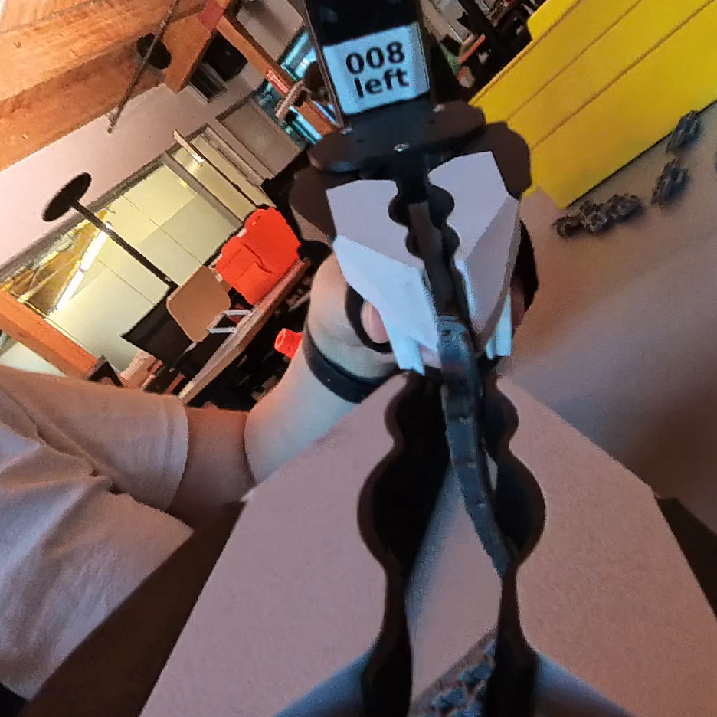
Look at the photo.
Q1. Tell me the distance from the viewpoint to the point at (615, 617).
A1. 2.7 in

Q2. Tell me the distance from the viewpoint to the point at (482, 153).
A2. 9.2 in

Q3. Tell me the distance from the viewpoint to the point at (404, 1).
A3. 9.9 in

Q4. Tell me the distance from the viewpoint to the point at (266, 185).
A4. 101.9 in

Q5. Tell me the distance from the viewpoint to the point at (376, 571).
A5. 3.2 in

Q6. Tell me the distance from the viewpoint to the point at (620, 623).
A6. 2.6 in

